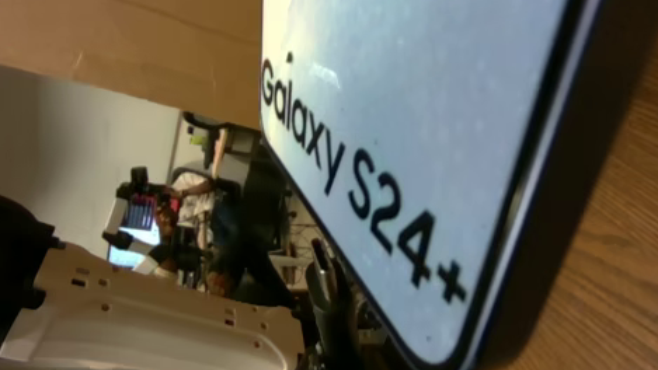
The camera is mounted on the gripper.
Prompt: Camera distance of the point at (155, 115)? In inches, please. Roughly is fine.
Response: around 149 inches

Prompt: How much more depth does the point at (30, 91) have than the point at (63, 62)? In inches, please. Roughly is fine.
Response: around 111 inches

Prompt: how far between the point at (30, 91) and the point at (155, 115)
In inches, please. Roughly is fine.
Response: around 35 inches

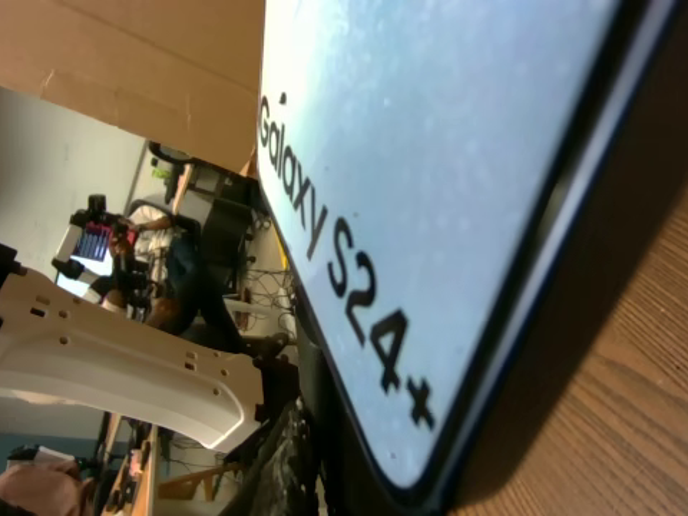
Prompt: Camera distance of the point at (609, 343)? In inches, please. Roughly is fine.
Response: around 12 inches

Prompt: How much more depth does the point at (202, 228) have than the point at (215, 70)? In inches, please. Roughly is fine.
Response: around 107 inches

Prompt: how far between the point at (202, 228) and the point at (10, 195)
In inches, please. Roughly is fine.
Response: around 57 inches

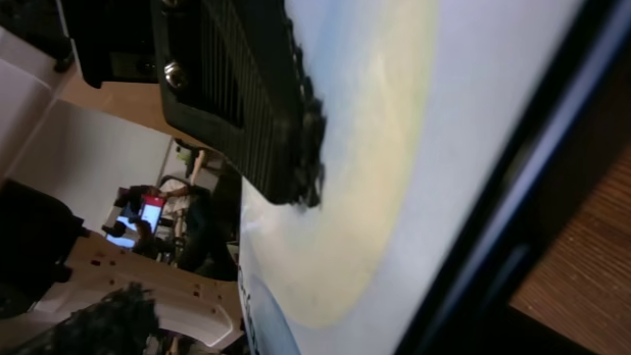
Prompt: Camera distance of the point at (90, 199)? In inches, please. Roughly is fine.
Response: around 137 inches

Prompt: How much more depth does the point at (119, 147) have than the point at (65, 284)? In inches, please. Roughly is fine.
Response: around 128 inches

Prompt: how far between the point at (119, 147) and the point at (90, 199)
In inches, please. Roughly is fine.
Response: around 25 inches

